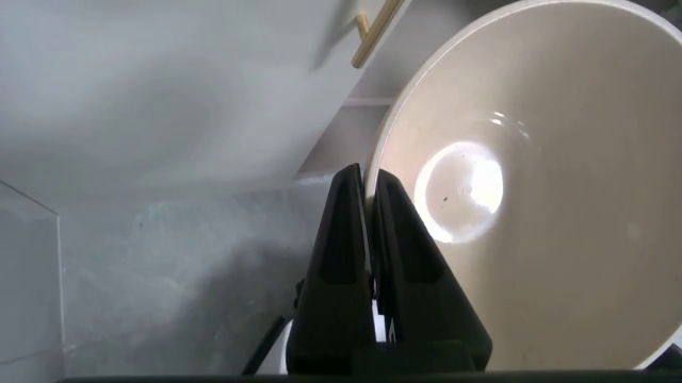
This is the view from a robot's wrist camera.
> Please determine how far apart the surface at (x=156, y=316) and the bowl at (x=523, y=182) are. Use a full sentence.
The straight-line distance between the surface at (x=156, y=316) and the bowl at (x=523, y=182) is 70.7 cm.
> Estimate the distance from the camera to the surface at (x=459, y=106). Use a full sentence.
The surface at (x=459, y=106) is at a depth of 15.4 cm.
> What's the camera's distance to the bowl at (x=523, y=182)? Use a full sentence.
The bowl at (x=523, y=182) sits 17.7 cm from the camera.
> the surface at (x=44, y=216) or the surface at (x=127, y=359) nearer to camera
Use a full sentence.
Of the surface at (x=44, y=216) and the surface at (x=127, y=359), the one in front from the camera's view is the surface at (x=44, y=216).
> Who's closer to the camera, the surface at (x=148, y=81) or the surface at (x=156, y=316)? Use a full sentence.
When the surface at (x=148, y=81) and the surface at (x=156, y=316) are compared by distance to the camera, the closer is the surface at (x=148, y=81).
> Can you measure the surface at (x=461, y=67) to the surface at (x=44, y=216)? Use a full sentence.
Measured in 3D, the distance from the surface at (x=461, y=67) to the surface at (x=44, y=216) is 67.0 cm.
